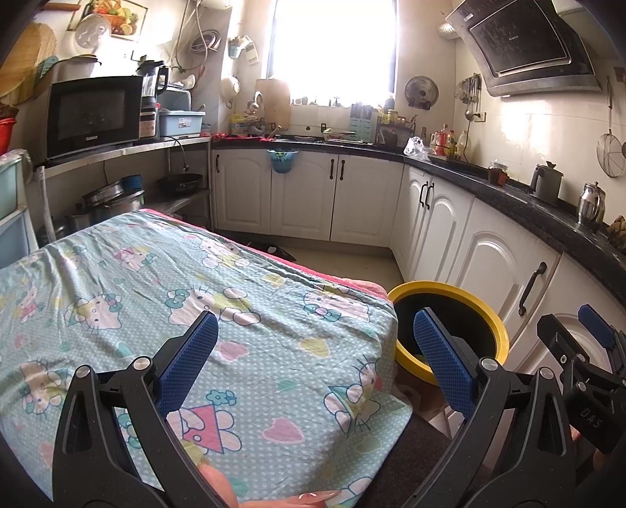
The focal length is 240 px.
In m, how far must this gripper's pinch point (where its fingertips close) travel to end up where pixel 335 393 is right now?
0.137

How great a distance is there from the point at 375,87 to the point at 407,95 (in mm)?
284

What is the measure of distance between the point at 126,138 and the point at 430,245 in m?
1.286

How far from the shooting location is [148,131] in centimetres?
82.3

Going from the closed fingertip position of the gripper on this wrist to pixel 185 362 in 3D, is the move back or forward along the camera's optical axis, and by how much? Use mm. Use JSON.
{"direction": "back", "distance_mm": 57}

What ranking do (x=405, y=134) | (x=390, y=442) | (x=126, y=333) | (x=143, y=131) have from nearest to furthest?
(x=390, y=442)
(x=126, y=333)
(x=143, y=131)
(x=405, y=134)

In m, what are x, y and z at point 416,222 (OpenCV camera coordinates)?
(0.531, -0.136, 1.144)

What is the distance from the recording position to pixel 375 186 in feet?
4.715

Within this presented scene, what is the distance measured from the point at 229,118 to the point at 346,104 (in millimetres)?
979

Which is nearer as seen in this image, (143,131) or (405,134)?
(143,131)

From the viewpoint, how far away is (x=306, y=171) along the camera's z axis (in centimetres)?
143.6

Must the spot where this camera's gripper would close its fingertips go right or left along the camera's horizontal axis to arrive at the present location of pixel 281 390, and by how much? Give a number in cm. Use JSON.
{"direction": "left", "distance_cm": 3.1}

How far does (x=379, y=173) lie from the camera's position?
4.591 ft

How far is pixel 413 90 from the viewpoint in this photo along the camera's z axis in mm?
1557

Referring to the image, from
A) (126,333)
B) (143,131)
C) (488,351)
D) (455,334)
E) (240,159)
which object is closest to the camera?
(126,333)

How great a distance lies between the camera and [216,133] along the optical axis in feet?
5.289

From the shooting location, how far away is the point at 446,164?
36.38 inches

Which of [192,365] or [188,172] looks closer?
[192,365]

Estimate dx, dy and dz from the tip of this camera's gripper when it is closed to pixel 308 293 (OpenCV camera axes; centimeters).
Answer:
(-0.7, 3.2, 22.8)

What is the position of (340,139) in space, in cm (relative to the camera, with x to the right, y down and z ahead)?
(20.0, -79.5, 161.7)

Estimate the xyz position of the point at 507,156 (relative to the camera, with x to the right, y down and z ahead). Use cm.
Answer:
(113.5, -53.8, 98.2)

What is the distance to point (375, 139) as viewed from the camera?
5.742 feet

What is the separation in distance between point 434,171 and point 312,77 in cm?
148.7

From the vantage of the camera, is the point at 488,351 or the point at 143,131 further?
the point at 143,131

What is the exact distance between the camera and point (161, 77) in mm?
787

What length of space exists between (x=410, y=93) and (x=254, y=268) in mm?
1979

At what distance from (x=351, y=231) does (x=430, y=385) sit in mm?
1343
